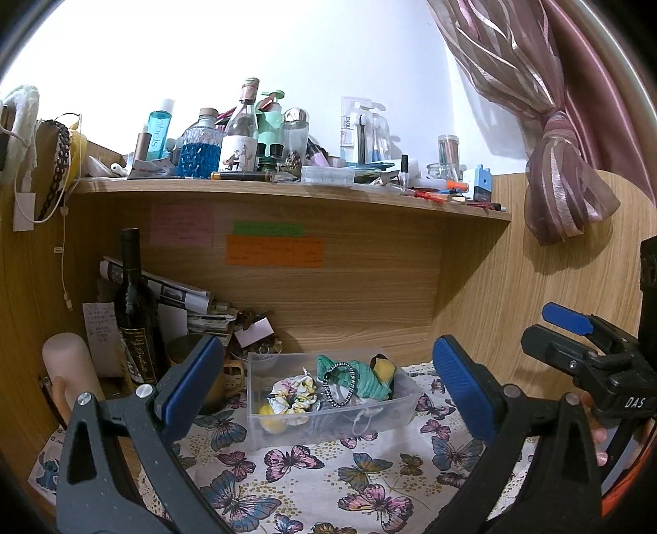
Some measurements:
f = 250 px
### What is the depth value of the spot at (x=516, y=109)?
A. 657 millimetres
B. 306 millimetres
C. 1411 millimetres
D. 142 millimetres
B

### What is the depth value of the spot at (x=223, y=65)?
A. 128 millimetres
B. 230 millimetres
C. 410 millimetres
C

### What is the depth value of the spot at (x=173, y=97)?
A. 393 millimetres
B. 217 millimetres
A

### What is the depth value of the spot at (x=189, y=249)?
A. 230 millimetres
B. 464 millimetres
B

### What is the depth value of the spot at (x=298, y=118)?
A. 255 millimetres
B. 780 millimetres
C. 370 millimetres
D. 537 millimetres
C

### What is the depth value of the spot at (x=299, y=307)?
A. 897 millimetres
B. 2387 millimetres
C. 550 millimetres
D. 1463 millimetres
C

